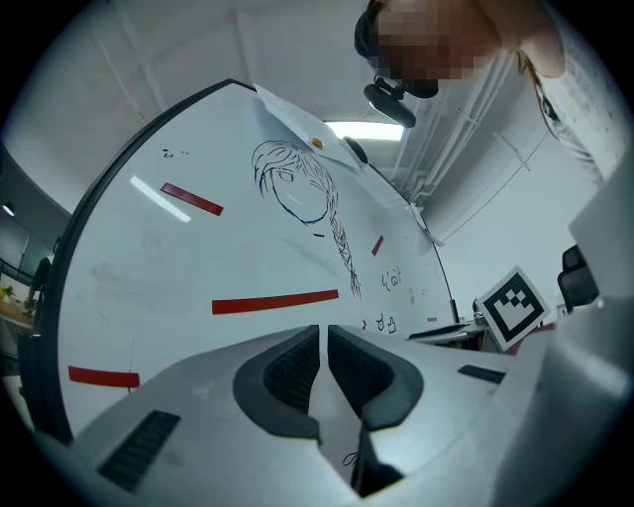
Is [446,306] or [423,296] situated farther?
[446,306]

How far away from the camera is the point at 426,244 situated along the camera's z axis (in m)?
0.647

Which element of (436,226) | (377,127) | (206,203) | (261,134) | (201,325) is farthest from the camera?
(436,226)

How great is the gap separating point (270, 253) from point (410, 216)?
0.704m

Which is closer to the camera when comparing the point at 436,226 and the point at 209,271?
the point at 209,271

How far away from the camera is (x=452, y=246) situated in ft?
7.293

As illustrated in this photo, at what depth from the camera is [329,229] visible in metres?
0.210

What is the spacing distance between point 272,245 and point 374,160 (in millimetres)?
2909

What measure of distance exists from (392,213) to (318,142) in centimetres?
30.8

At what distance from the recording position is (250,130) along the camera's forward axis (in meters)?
0.189

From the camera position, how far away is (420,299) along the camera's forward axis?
1.102 feet

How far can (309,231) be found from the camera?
18.5 centimetres

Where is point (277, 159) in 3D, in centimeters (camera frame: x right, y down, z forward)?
(-6.3, -14.2, 20.1)

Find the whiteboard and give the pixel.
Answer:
(149, 257)

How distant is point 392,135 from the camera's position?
4.289 feet

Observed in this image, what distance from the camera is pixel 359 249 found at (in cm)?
23.8

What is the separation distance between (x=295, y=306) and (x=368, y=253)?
6.53 inches

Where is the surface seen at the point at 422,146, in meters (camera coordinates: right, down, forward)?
(1.618, -1.691, 1.776)
